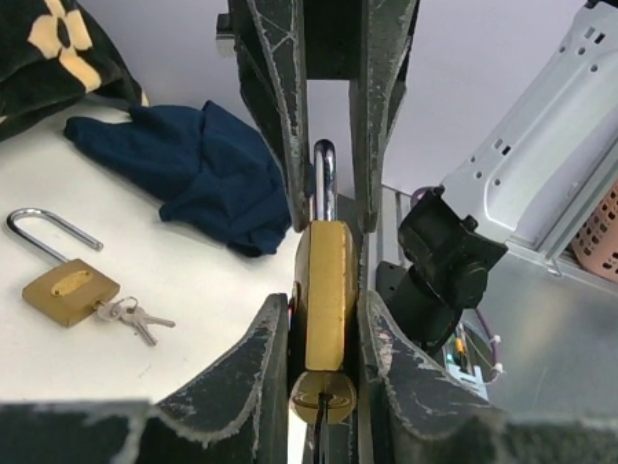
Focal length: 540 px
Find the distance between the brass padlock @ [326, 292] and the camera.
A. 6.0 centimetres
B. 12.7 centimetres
B
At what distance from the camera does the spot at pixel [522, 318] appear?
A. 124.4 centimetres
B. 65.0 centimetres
B
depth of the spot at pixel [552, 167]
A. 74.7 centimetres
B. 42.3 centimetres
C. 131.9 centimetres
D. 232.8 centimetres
B
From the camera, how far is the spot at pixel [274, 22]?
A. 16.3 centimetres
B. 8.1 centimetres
A
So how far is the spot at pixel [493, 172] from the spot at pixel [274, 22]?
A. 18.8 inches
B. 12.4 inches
B
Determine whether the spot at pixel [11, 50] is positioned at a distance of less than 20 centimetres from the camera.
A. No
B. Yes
A
